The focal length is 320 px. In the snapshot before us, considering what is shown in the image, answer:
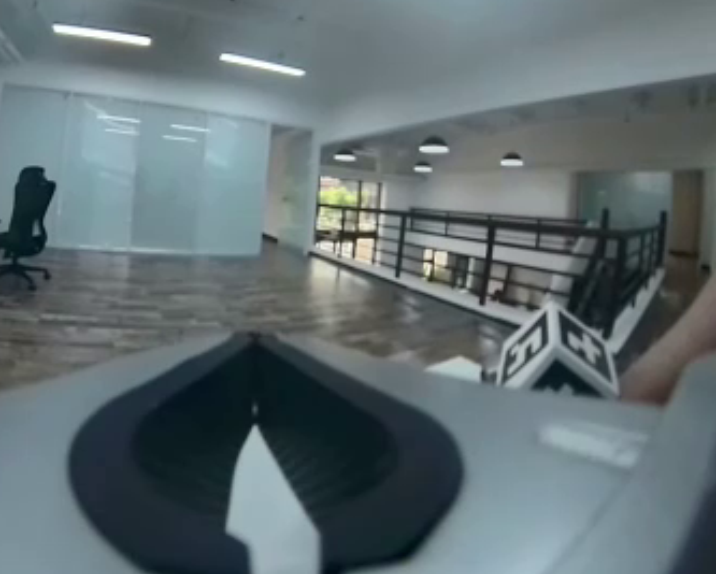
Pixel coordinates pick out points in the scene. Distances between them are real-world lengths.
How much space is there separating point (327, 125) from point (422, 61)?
208.4cm

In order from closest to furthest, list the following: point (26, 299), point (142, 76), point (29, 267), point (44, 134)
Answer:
point (26, 299)
point (29, 267)
point (44, 134)
point (142, 76)

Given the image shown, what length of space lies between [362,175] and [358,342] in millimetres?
3589

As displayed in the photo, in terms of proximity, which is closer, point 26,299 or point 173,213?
point 26,299

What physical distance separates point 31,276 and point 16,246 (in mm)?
558

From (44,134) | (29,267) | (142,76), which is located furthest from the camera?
(142,76)

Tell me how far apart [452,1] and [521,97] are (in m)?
1.477

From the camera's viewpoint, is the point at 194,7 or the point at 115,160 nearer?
the point at 194,7

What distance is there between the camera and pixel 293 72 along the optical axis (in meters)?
3.514

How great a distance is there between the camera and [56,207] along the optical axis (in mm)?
3056

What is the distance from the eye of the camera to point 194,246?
4.457 m

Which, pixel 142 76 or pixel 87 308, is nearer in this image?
pixel 87 308

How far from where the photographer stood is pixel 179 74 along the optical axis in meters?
3.577

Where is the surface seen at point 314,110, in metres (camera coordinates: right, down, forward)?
(-0.615, -3.037, 5.137)

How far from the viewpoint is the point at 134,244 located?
387.6 cm

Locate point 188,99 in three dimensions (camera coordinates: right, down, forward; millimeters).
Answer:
(-2405, -2707, 3777)

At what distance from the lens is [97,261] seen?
123.13 inches

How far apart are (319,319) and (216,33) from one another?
4241 mm

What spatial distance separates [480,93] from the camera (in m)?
3.136

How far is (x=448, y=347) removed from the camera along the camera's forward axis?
2774mm

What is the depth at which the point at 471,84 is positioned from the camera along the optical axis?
3.178 m

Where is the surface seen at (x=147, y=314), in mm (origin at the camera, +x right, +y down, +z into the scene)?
(-1605, 311, 2271)

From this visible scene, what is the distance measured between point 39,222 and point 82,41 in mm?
3122
